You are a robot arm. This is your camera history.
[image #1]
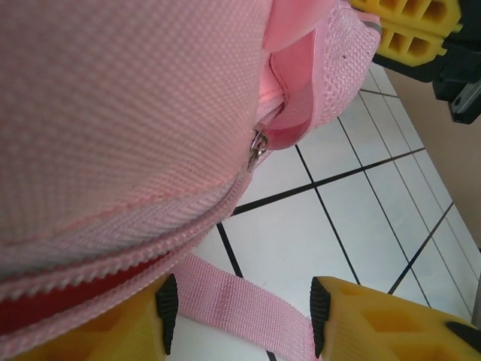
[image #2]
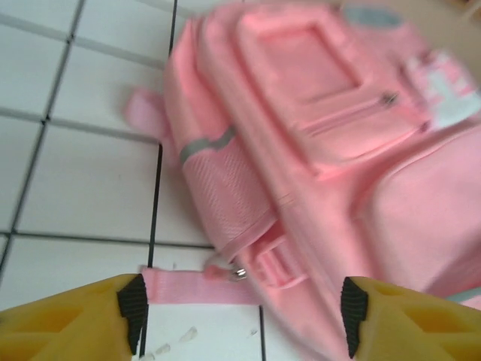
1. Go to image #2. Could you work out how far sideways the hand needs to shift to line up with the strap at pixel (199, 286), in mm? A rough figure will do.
left 35 millimetres
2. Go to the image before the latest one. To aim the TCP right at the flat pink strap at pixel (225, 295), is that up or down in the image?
down
